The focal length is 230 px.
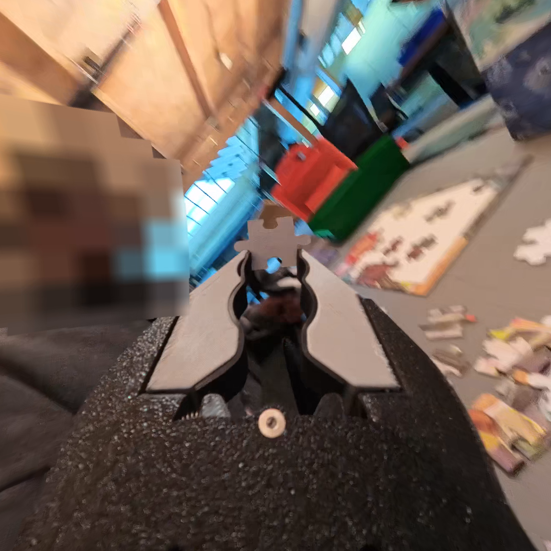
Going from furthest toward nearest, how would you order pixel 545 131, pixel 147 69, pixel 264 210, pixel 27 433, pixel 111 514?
pixel 147 69 > pixel 264 210 > pixel 545 131 > pixel 27 433 > pixel 111 514

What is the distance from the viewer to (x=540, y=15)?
226 millimetres

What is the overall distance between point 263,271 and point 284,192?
0.530m

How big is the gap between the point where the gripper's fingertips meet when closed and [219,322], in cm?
7.9

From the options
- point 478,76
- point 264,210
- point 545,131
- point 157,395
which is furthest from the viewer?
point 478,76

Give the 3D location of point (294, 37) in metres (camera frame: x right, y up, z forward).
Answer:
(0.338, 4.144, 4.029)

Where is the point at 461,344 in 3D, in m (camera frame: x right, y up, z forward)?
(0.156, -0.058, 0.194)

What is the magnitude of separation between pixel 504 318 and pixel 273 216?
4.258 ft

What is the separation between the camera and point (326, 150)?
880mm

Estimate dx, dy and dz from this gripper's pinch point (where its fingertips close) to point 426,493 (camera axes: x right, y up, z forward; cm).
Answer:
(2.8, -5.4, -11.1)

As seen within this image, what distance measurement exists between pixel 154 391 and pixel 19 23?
3255 mm

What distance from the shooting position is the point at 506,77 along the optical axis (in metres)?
0.281

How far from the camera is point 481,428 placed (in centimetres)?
14.7

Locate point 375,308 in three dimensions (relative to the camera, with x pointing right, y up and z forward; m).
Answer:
(0.039, -0.013, 0.089)

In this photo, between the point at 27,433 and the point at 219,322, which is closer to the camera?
the point at 219,322

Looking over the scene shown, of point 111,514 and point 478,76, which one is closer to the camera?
point 111,514

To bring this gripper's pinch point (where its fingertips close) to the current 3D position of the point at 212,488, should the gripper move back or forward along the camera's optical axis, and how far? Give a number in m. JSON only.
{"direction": "back", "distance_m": 0.110}

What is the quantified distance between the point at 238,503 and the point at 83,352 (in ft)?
1.273

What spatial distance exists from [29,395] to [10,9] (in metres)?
3.082

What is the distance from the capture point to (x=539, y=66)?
0.817ft

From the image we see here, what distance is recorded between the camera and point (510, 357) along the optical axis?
0.524ft

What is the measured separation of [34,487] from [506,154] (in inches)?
25.95

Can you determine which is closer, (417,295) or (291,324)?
(417,295)

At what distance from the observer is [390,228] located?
0.463 m

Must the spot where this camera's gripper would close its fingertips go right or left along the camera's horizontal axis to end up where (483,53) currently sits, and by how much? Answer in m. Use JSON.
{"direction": "right", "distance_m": 0.258}

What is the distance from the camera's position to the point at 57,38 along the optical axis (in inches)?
80.65

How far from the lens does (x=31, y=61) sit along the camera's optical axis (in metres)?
2.050
